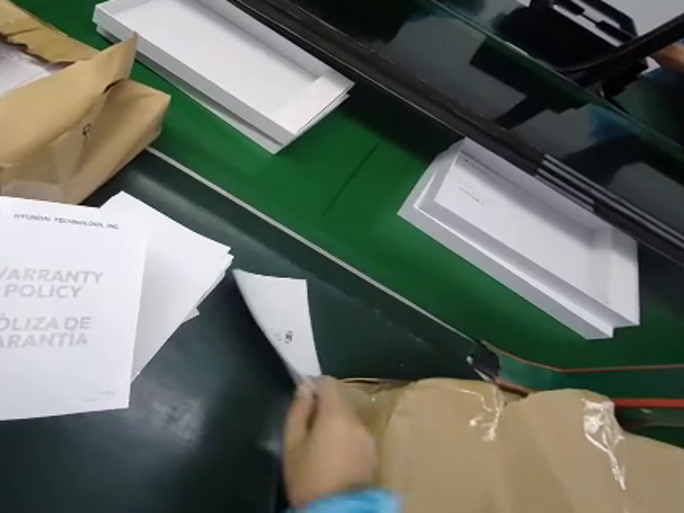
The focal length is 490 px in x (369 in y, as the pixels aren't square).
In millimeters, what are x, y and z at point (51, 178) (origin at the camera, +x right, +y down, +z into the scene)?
(-194, -64, 297)

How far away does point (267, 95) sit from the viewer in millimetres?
541

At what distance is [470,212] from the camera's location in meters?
0.662

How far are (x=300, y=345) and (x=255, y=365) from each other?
1.91 inches

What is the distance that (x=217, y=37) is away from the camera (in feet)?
1.804

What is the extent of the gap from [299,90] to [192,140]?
0.162 metres

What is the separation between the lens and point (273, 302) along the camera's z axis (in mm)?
490

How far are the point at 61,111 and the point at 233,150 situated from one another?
33.1 cm

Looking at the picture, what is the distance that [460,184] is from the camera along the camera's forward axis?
68.6 cm

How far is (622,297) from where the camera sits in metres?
0.733

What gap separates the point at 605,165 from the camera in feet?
6.015

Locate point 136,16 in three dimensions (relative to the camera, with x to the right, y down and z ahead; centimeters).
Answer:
(-24.9, -38.7, 49.8)

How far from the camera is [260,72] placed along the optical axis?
1.827ft

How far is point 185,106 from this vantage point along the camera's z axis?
22.70 inches

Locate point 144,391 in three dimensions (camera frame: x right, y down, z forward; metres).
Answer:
(-0.170, 0.149, 0.449)
